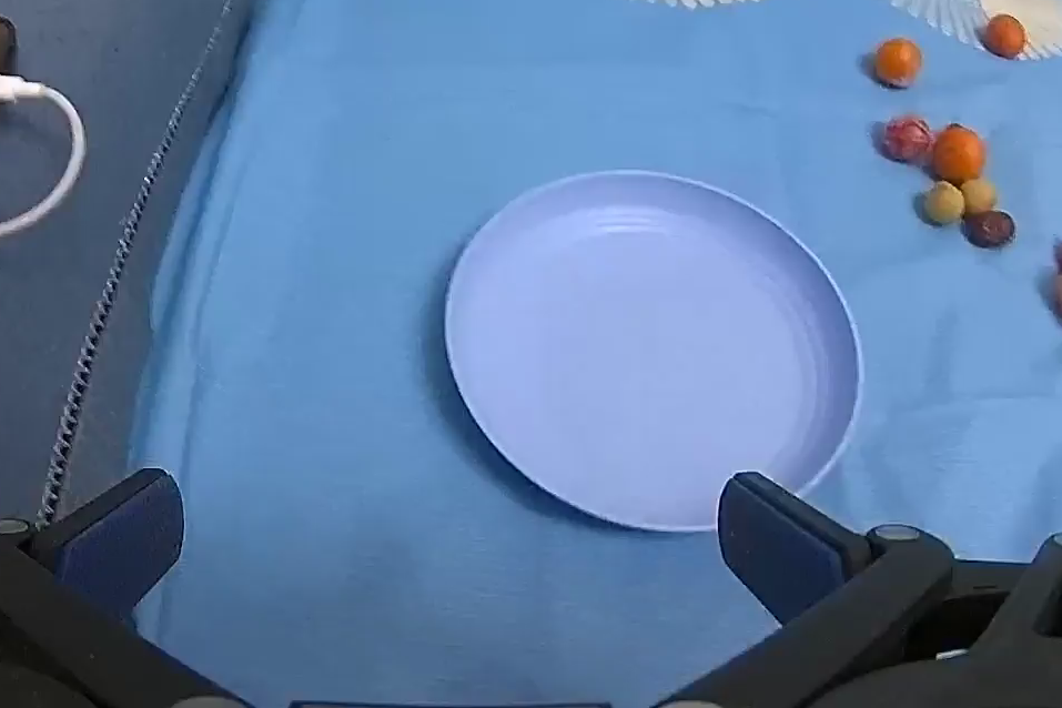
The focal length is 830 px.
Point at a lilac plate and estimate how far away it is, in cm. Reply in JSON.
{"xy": [644, 341], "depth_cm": 38.6}
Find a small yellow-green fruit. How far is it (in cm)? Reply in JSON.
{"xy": [946, 205], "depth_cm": 43.6}
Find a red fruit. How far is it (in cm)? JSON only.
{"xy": [909, 135], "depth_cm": 46.4}
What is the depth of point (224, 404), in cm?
35.7
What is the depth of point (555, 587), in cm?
31.5
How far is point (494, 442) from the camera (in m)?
0.332
